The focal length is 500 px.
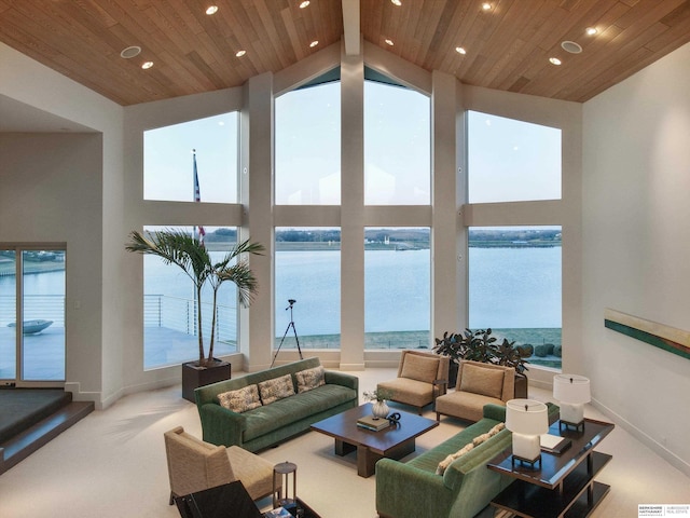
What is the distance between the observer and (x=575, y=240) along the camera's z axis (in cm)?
787

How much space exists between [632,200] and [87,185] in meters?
7.49

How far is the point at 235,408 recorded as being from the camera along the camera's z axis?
5.89 meters

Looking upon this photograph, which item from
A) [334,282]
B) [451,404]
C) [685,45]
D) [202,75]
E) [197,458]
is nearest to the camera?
[197,458]

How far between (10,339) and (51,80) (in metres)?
3.99

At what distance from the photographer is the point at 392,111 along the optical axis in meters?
9.48

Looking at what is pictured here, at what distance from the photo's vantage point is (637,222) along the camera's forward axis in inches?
244

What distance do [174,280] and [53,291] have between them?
1822mm

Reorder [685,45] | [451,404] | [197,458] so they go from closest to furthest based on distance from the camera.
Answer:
[197,458], [685,45], [451,404]

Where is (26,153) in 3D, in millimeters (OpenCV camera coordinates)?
(-4647, -1533, 7273)

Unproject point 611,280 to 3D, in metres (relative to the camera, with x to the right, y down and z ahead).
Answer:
(3.68, 0.29, 6.88)

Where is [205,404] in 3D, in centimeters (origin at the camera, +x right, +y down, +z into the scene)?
(-162, 168, 578)

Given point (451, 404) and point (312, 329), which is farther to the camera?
point (312, 329)

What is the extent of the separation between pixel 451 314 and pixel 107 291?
572cm

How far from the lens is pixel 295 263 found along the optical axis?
31.4 ft

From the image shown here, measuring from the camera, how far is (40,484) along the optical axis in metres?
5.07

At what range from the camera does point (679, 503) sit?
4672 mm

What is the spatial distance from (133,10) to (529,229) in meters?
6.57

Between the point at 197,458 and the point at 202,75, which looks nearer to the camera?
the point at 197,458

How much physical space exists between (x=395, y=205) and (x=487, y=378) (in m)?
3.86

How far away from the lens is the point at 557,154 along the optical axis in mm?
8055

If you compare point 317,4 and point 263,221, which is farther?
point 263,221

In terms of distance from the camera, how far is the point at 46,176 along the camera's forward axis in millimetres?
7273
